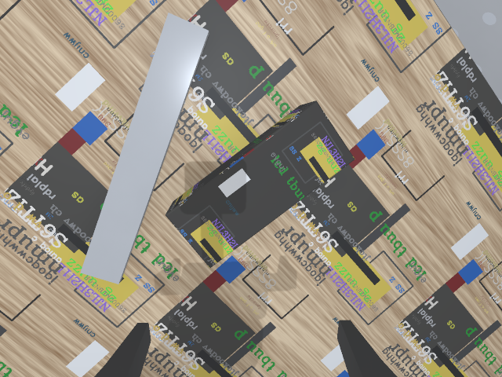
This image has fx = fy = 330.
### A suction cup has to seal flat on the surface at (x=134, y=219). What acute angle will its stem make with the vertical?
0°

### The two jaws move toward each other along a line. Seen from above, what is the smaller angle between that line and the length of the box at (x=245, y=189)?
36°

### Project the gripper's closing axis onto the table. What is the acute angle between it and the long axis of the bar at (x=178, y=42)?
68°

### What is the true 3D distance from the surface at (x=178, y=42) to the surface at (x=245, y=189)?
5 inches

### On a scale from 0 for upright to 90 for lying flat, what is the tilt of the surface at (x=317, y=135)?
90°

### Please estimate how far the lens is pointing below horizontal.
78°

